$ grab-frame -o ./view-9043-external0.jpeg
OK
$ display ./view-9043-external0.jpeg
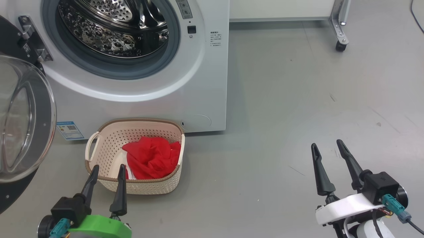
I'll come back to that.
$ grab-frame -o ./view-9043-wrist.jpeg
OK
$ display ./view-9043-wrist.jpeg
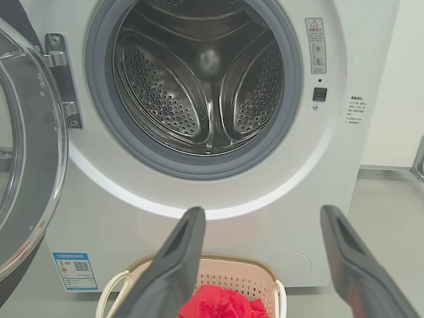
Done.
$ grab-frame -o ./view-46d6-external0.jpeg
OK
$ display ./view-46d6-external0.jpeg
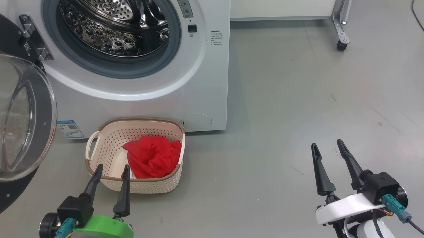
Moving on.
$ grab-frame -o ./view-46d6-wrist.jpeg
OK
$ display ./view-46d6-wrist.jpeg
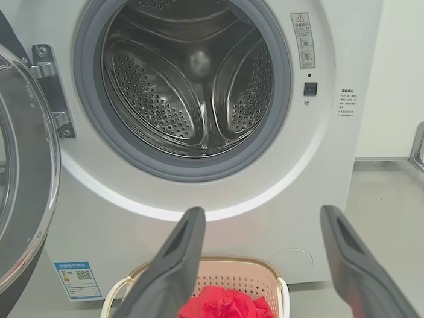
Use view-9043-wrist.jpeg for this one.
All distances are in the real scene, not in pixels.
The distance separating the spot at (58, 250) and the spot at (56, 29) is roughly 38.1 cm.
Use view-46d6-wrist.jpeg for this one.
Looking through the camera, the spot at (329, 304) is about 59.3 cm away.
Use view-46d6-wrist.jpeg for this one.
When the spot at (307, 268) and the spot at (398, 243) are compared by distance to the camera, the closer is the spot at (307, 268).
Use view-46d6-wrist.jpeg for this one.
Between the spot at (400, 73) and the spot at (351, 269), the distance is 116.0 cm.
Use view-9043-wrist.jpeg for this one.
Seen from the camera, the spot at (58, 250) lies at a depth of 57.6 cm.
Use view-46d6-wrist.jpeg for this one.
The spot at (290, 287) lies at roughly 63.9 cm from the camera.
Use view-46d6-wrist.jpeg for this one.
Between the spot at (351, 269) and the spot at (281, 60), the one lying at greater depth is the spot at (281, 60).
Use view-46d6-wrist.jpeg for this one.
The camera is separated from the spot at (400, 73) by 97.0 cm.
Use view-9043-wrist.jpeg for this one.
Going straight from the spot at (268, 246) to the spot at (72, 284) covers 39.4 cm.
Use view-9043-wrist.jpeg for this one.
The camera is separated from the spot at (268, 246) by 56.2 cm.
